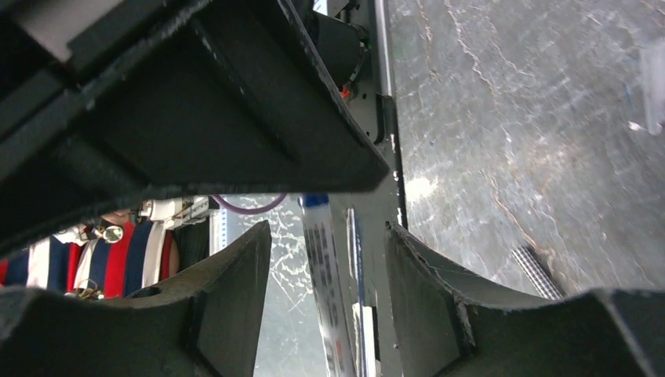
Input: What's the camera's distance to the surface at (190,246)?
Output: 98.0 cm
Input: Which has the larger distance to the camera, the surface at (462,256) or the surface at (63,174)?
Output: The surface at (462,256)
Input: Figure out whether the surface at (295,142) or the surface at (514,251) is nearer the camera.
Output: The surface at (295,142)
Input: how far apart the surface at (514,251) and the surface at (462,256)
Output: 4.4 cm
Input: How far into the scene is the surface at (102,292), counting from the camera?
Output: 86.2 cm
